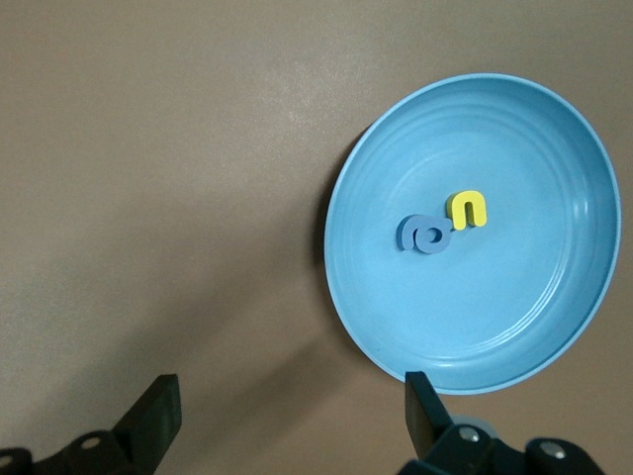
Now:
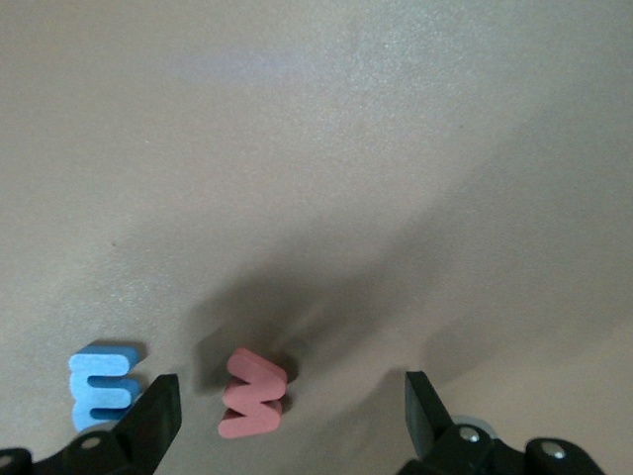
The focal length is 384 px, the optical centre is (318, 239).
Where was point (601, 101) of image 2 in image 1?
[329, 451]
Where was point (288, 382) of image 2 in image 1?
out of view
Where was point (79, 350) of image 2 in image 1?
out of view
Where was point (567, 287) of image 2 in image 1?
out of view
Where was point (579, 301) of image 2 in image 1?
out of view
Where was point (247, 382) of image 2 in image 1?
out of view
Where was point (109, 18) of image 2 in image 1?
[29, 420]
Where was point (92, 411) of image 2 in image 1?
out of view
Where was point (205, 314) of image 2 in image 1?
out of view
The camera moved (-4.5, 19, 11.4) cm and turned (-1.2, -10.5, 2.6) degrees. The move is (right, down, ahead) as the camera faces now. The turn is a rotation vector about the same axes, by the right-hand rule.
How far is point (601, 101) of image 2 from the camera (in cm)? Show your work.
Match in image 1: (329, 451)
Lens distortion: small
Without the rotation = (329, 451) rotated by (1.2, 10.5, -2.6) degrees = (410, 443)
Parallax in y = 443 - 101 = 342 px
Pixels from centre = 443 - 239 = 204 px
Depth = (focal length * move down - pixels from centre * move ahead) / parallax = (384 * 19 - 204 * 11.4) / 342 = (7296 - 2325.6) / 342 = 4970.4 / 342 = 14.5 cm
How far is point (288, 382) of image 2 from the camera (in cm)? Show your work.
Match in image 1: out of view, so can't triangulate
Depth ≈ 15.8 cm
